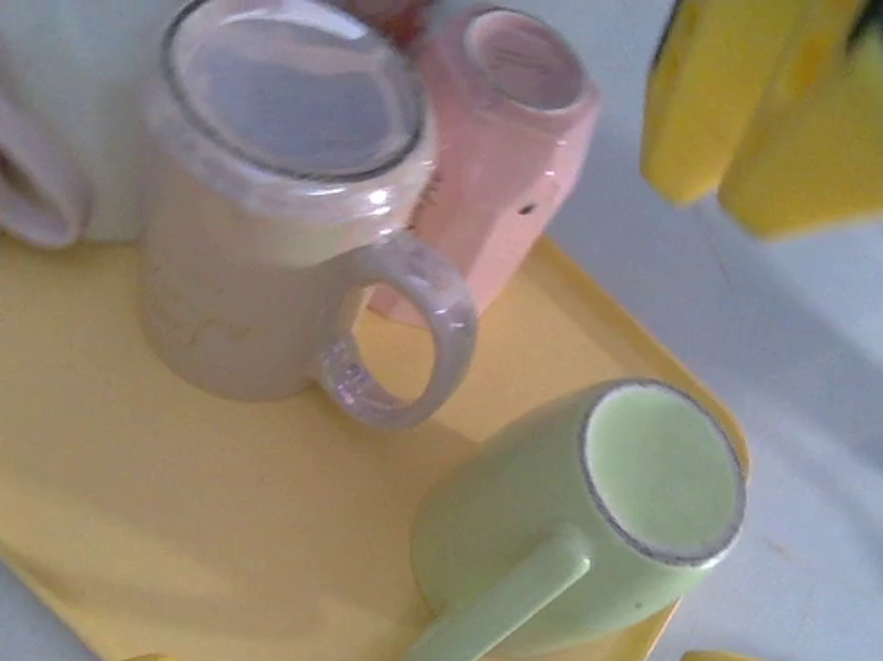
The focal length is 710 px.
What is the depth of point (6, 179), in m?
0.245
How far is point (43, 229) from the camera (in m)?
0.251
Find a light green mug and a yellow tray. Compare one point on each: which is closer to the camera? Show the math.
Light green mug: pixel (599, 508), depth ≈ 18.8 cm
Yellow tray: pixel (222, 535), depth ≈ 25.1 cm
Depths: 18.8 < 25.1
Closer to the camera: light green mug
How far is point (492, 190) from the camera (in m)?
0.242
